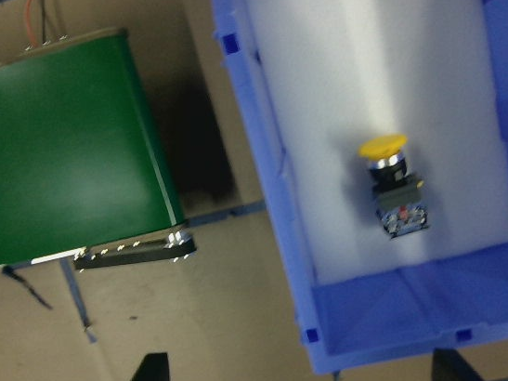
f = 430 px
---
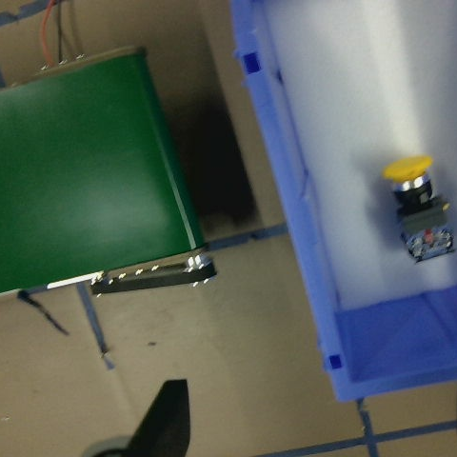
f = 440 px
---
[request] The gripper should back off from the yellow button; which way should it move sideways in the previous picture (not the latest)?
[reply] left
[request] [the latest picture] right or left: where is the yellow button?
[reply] right
